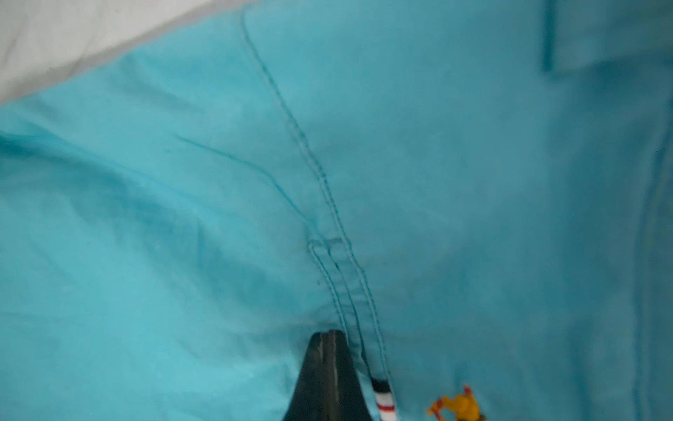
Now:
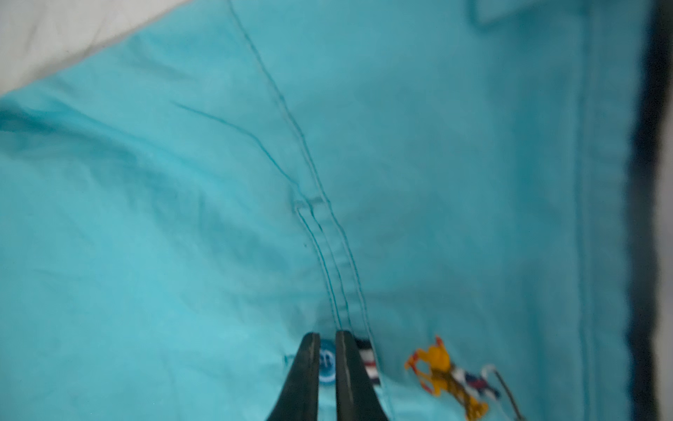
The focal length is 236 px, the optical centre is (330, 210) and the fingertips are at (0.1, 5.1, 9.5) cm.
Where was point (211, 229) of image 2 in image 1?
[211, 267]
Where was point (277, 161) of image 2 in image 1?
[293, 199]
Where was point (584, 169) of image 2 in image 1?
[649, 227]
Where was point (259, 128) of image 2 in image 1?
[273, 166]
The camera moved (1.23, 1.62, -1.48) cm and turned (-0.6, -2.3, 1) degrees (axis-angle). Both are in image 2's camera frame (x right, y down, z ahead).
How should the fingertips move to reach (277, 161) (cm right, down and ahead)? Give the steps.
Match in image 1: (293, 199)
Lens distortion: small
Without the rotation = (293, 199) rotated by (0.6, 2.3, -1) degrees = (302, 197)
Disparity in y = 197 − 161 = 36 px
Pixels from centre = 197 − 210 = -13 px
Depth = (focal length × move down − pixels from centre × move ahead) / disparity = (236 × 1.62 − (-13) × (-1.48)) / 36 = (382.32 − 19.24) / 36 = 363.08 / 36 = 10.1 cm
Right of the camera = (x − centre x) × depth / focal length = (277 − 330) × 10.1 / 236 = -2.3 cm
Down from the camera = (y − centre y) × depth / focal length = (161 − 210) × 10.1 / 236 = -2.1 cm
From the fingertips = (right, down, depth) − fingertips = (-2.3, -2.1, 10.1) − (0.1, 5.1, 9.5) = (-2.4, -7.2, 0.6) cm
Between the fingers? no
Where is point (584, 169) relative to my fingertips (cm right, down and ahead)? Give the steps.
Match in image 1: (649, 227)
Lens distortion: small
Without the rotation = (649, 227) rotated by (0.6, 2.3, -1) degrees = (677, 219)
Disparity in x = 677 − 584 = 93 px
Pixels from centre = 677 − 330 = 347 px
Depth = (focal length × move right − pixels from centre × move ahead) / disparity = (236 × 1.23 − 347 × (-1.48)) / 93 = (290.28 − (-513.56)) / 93 = 803.84 / 93 = 8.6 cm
Right of the camera = (x − centre x) × depth / focal length = (584 − 330) × 8.6 / 236 = 9.3 cm
Down from the camera = (y − centre y) × depth / focal length = (169 − 210) × 8.6 / 236 = -1.5 cm
From the fingertips = (right, down, depth) − fingertips = (9.3, -1.5, 8.6) − (0.1, 5.1, 9.5) = (9.2, -6.6, -0.9) cm
Between the fingers? no
